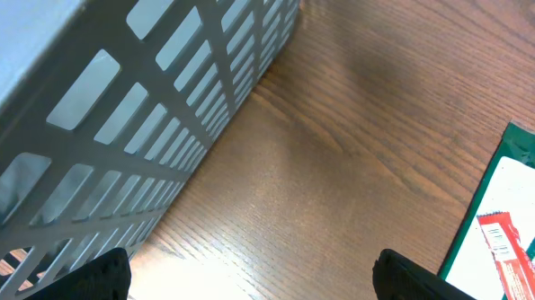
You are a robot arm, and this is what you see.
Q: Test item: indicate whether the red sachet is located left or right of the gripper.
A: right
Q: From the wrist camera, does the green packet show up left or right of the gripper?
A: right
Q: What's the approach-axis offset to the green packet from the fingertips, in centimetres? Digits only.
A: 17.0
Q: Tell me the along-axis distance from the gripper's tips to the red sachet. In centimetres, please. Digits only.
A: 12.8
Q: In the robot's wrist image, does the tool tip move up or down to aim at the red sachet?
A: down
